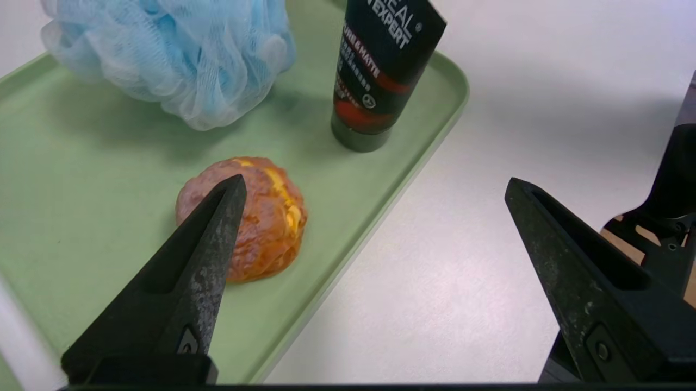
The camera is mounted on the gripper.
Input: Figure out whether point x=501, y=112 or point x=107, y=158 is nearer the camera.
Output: Point x=107, y=158
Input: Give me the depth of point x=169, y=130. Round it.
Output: 0.26 meters
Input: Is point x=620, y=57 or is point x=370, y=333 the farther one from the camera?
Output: Point x=620, y=57
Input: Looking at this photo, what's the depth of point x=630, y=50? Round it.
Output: 0.36 meters
